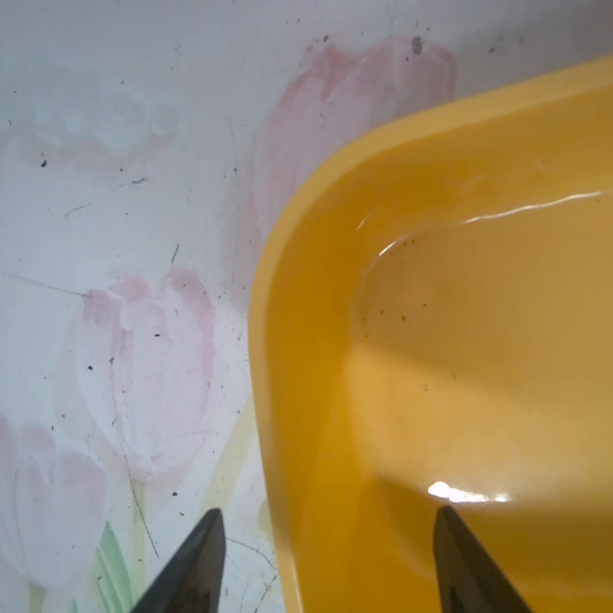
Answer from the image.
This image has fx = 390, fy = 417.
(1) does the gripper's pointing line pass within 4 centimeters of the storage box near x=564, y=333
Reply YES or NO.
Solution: NO
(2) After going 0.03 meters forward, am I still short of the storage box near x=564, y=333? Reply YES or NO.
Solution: YES
